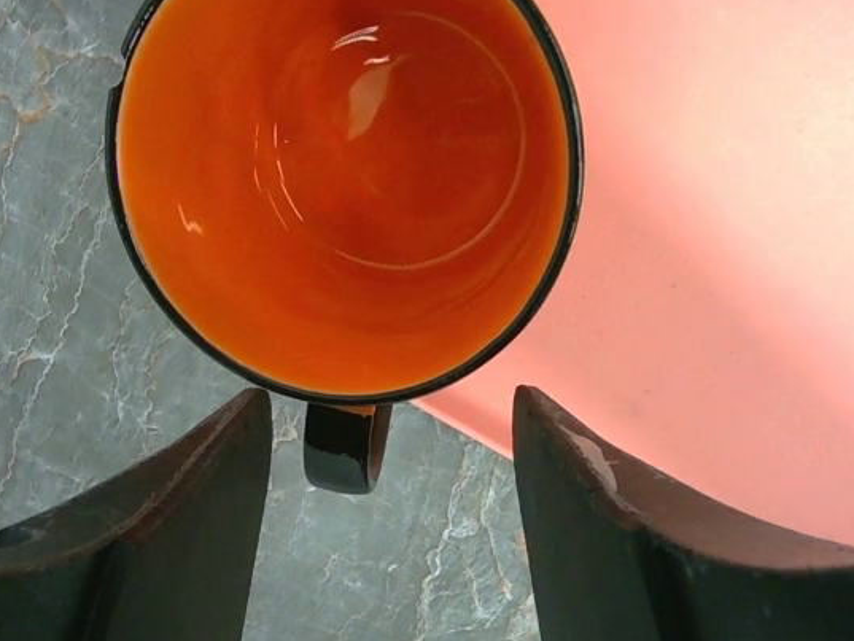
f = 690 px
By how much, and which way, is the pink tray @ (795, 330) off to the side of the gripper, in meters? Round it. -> right 0.12 m
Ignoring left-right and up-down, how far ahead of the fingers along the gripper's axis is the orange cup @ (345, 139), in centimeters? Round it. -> ~7 cm
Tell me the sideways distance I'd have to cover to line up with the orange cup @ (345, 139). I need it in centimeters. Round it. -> left 1 cm
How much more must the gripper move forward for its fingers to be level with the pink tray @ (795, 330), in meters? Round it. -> ~0.04 m
